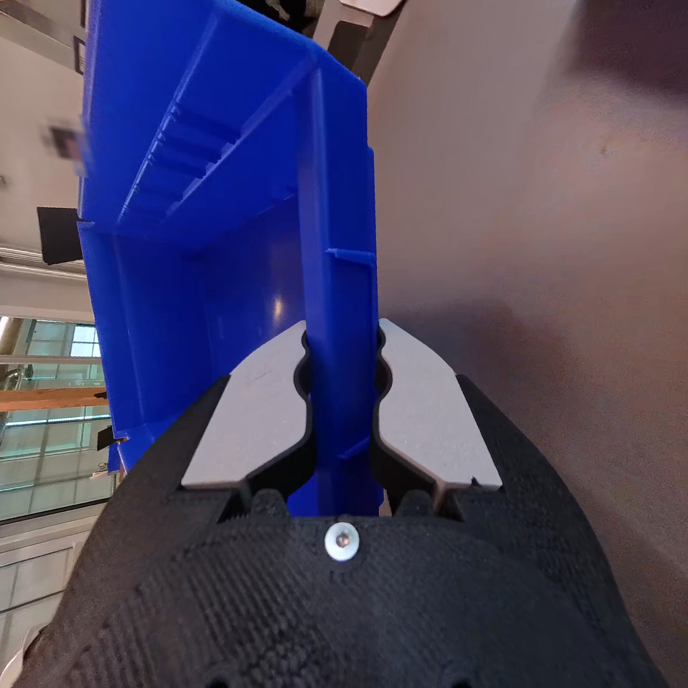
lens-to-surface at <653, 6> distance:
0.140 m.
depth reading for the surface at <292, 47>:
0.089 m.
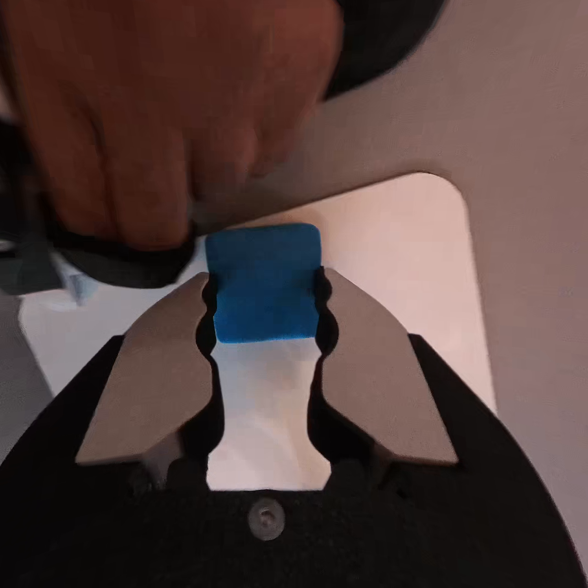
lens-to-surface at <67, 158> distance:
0.065 m.
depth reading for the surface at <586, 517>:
0.185 m.
